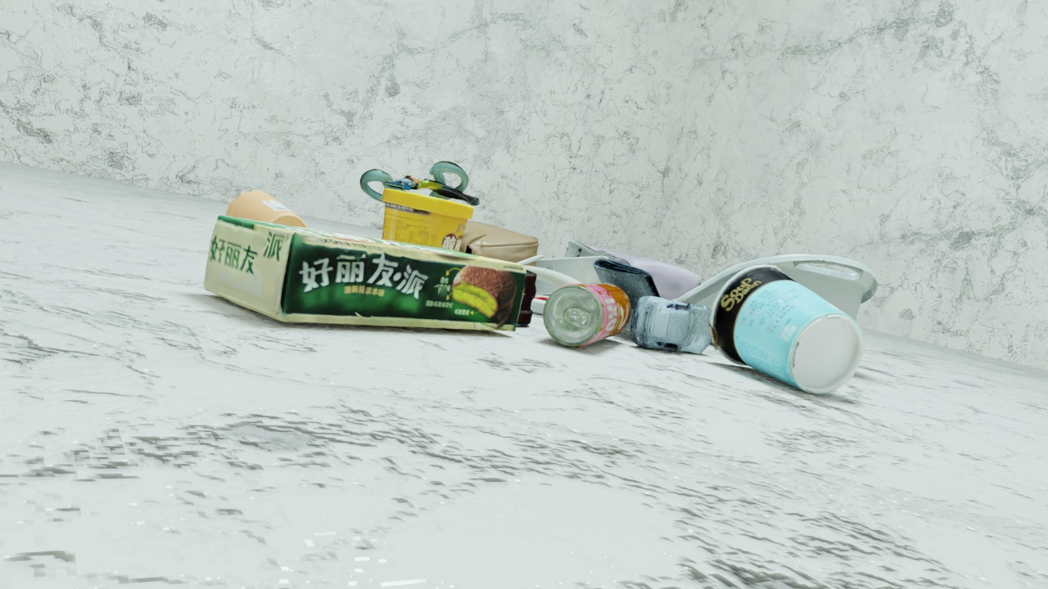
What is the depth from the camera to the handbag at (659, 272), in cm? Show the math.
Edges: (566, 250), (695, 288)
Actual span parallel to the image plane ≈ 22.1 cm
Span in pixels = √((695 - 566)² + (288 - 250)²) = 134 px
Focal length ≈ 750 px
Distance from the camera = focal length × actual span / span in pixels = 750 × 22.1 / 134 = 123.7 cm
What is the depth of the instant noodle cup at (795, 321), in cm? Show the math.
Edges: (720, 291), (852, 376)
Actual span parallel to the image plane ≈ 15.2 cm
Span in pixels = √((852 - 720)² + (376 - 291)²) = 157 px
Distance from the camera = focal length × actual span / span in pixels = 750 × 15.2 / 157 = 72.6 cm
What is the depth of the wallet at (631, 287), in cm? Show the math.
Edges: (593, 263), (634, 318)
Actual span parallel to the image plane ≈ 7.9 cm
Span in pixels = √((634 - 593)² + (318 - 263)²) = 69 px
Distance from the camera = focal length × actual span / span in pixels = 750 × 7.9 / 69 = 85.9 cm
